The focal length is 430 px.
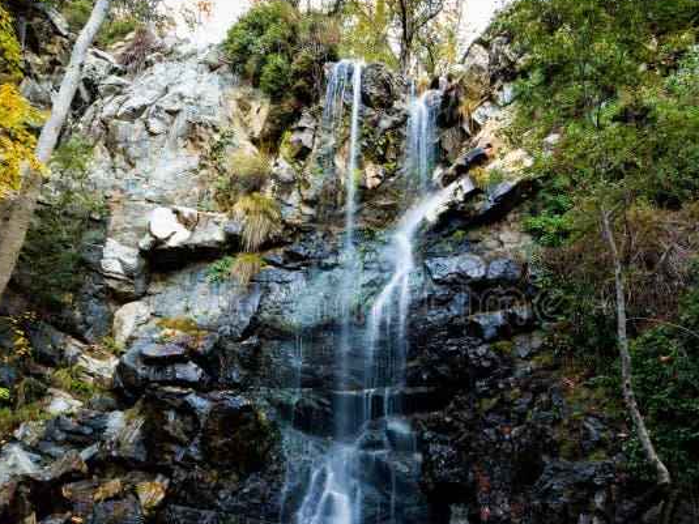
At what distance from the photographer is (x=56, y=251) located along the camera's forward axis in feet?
38.0

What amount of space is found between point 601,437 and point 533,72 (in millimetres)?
6381

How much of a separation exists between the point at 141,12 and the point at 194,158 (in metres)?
13.2

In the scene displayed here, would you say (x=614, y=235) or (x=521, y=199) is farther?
(x=521, y=199)

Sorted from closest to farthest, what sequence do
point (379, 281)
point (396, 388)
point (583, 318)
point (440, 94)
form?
point (583, 318) → point (396, 388) → point (379, 281) → point (440, 94)

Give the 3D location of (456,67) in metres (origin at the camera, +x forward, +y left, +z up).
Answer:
(14.07, -3.56, 6.31)

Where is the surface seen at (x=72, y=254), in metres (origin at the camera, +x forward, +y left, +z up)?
(11.73, 7.07, 0.16)

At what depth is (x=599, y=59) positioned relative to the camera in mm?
6814

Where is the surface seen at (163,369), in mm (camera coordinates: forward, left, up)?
(9198, 3834, -2270)

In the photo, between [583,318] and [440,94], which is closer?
[583,318]

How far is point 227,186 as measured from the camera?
46.2ft

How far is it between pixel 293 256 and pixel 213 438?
5.69 meters

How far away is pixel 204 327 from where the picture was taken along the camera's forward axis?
11004 millimetres

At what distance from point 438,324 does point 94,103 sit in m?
14.7

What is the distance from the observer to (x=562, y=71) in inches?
294

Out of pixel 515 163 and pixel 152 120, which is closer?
pixel 515 163

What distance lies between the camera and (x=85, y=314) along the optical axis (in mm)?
11856

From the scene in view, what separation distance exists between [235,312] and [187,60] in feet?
35.9

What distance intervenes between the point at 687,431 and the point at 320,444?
20.2 feet

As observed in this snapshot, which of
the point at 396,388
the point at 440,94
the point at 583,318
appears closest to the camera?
the point at 583,318

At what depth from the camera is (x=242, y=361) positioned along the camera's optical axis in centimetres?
982

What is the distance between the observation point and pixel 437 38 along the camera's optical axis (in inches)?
798

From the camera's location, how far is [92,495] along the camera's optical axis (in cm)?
689
